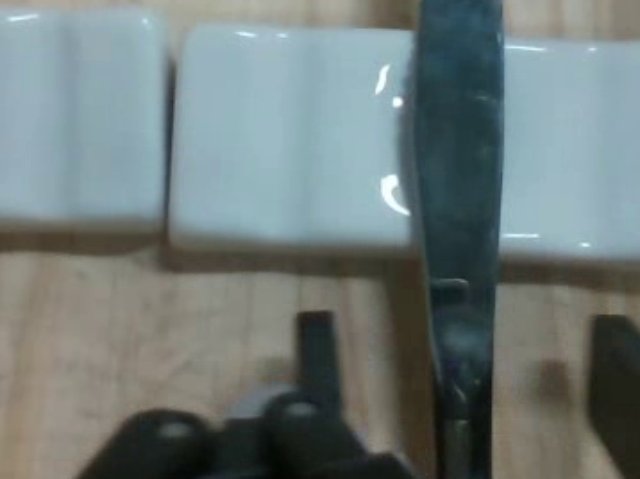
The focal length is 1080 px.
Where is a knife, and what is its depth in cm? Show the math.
Pixel: (458, 54)
Edge pixels: (415, 155), (501, 155)
Size in the image = 501 - 415 = 86 px
True size: about 1.7 cm
Distance from the camera = focal length * true size / size in the image = 1080 * 1.7 / 86 = 21.3 cm
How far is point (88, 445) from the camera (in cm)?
22.1
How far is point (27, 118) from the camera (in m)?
0.22
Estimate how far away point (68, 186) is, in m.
0.22
